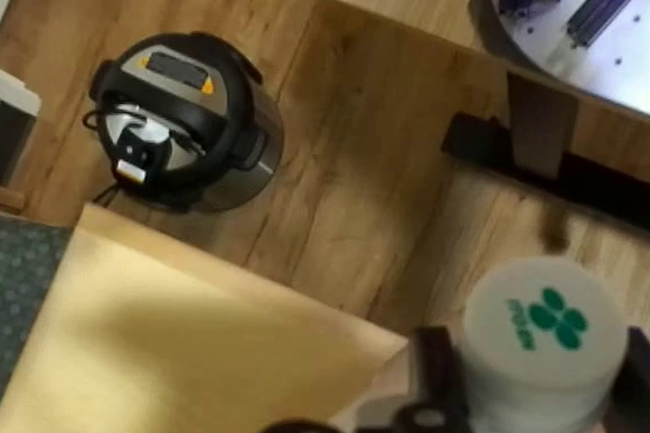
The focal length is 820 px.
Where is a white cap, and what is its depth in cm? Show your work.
Pixel: (543, 327)
Opposite edges: (461, 334), (618, 368)
Size in pixels = √((618 − 461)² + (368 − 334)²) = 161 px
Actual size ≈ 2.8 cm
Distance from the camera = focal length × actual size ÷ size in pixels = 820 × 2.8 ÷ 161 = 14.3 cm
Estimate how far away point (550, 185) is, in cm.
140.6
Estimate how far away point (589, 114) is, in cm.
149.8
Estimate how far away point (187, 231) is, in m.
1.622
